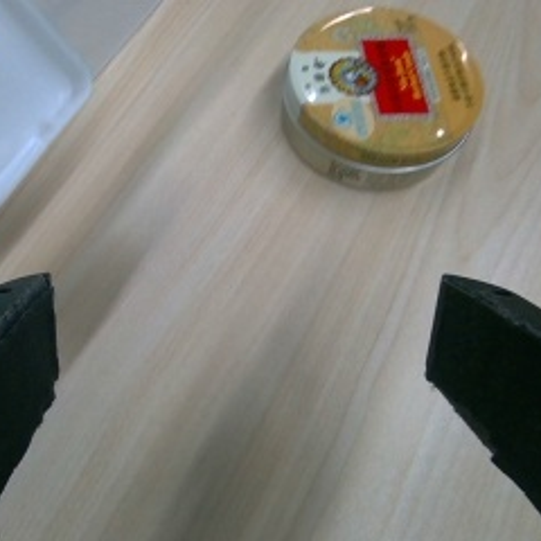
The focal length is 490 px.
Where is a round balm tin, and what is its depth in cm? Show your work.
Pixel: (384, 80)
Edges: (285, 96), (481, 96)
Size in the image = 481 - 285 = 196 px
Physical size ≈ 6.8 cm
Distance = focal length * physical size / size in the image = 490 * 6.8 / 196 = 17.0 cm
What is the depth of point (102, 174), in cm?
18.7
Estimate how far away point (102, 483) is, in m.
0.15
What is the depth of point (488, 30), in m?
0.22
